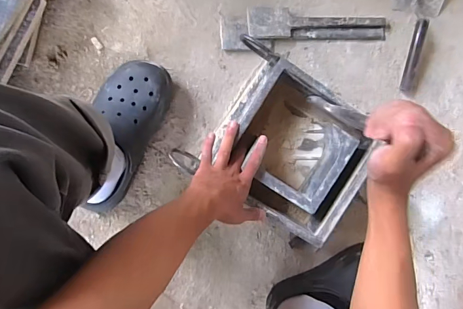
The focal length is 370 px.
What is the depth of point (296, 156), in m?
0.58
